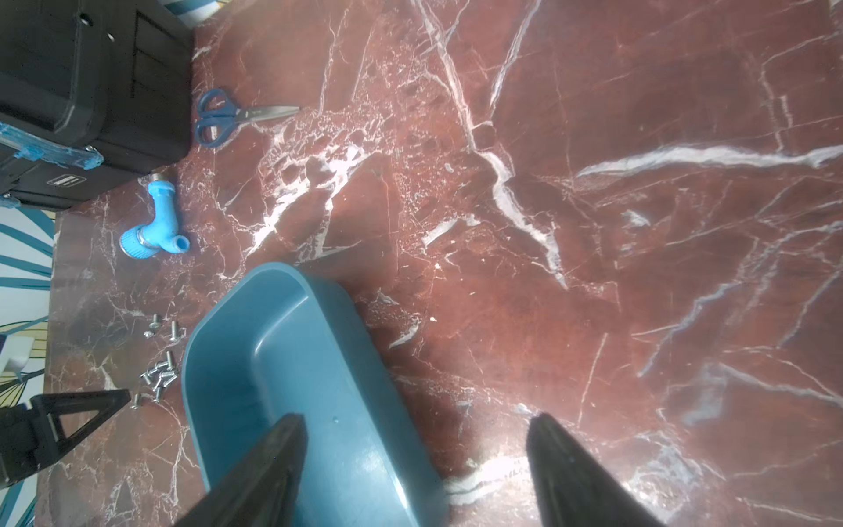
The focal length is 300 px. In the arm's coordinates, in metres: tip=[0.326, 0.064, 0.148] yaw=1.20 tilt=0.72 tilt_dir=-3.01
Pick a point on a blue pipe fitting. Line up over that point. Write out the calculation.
Blue pipe fitting: at (145, 240)
Going straight down, the gripper lands at: (488, 361)
Error right in the picture ≈ -0.419 m
Error up in the picture ≈ 0.112 m
Picture right, in the arm's axes = (cos(yaw), sin(yaw)) = (cos(1.20), sin(1.20)) = (0.362, 0.932)
Picture up, in the arm's axes = (-sin(yaw), cos(yaw)) = (-0.932, 0.362)
Move = error right × picture right + error up × picture up = -0.419 × (0.362, 0.932) + 0.112 × (-0.932, 0.362) = (-0.256, -0.350) m
New position = tip + move = (0.326, 0.064) + (-0.256, -0.350) = (0.070, -0.286) m
Distance to move = √((-0.256)² + (-0.350)²) = 0.434 m
Lined up to begin with (within 0.02 m)? 0.434 ≥ 0.02, so no
